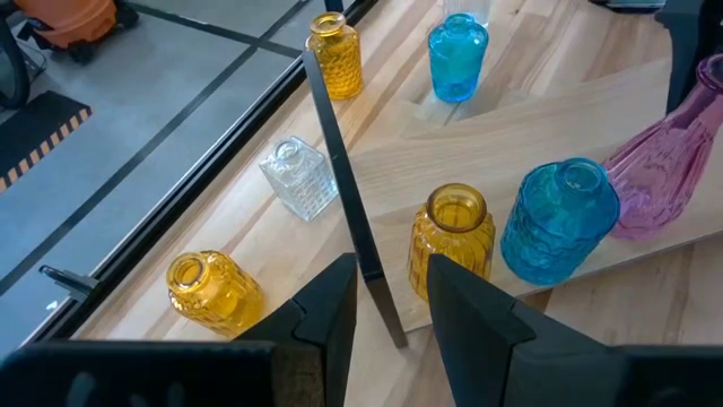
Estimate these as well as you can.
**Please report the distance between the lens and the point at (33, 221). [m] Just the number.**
1.645

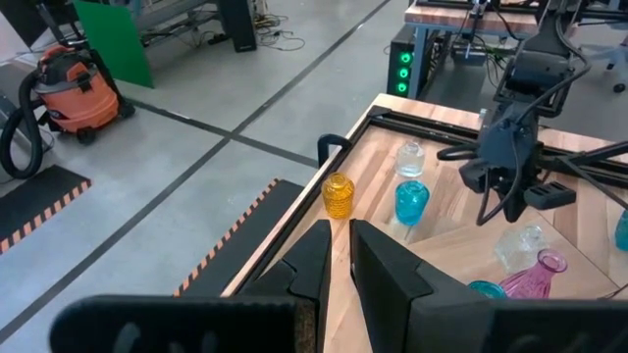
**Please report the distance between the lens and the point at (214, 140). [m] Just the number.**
2.439

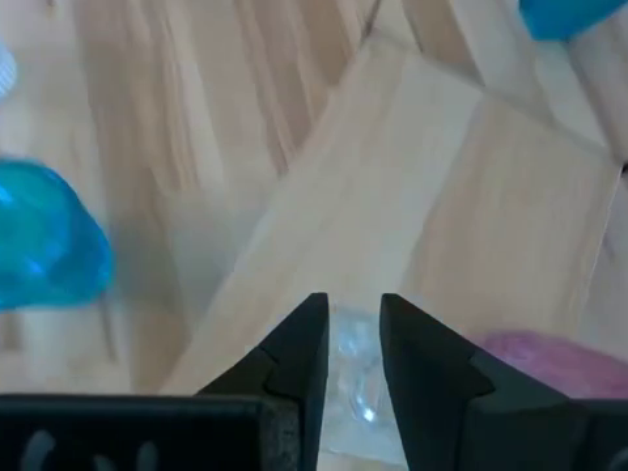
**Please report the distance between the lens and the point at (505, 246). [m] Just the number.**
0.258

